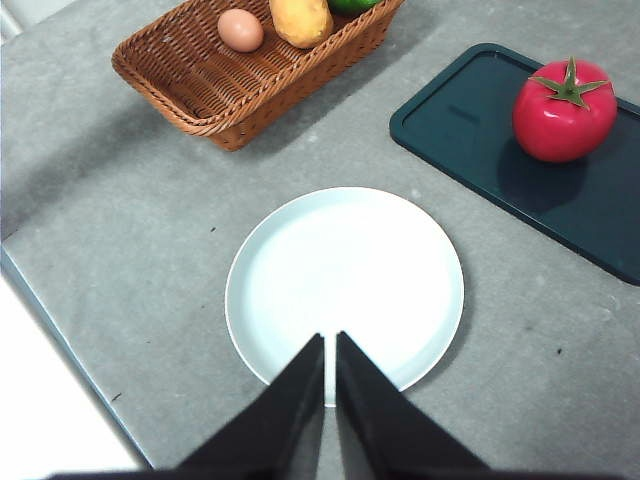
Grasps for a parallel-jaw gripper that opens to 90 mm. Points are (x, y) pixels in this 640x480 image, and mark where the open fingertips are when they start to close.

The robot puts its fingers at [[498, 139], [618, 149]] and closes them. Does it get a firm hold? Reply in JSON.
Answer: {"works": false, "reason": "slips"}

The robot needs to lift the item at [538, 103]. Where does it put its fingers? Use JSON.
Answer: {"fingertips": [[505, 101], [622, 127]]}

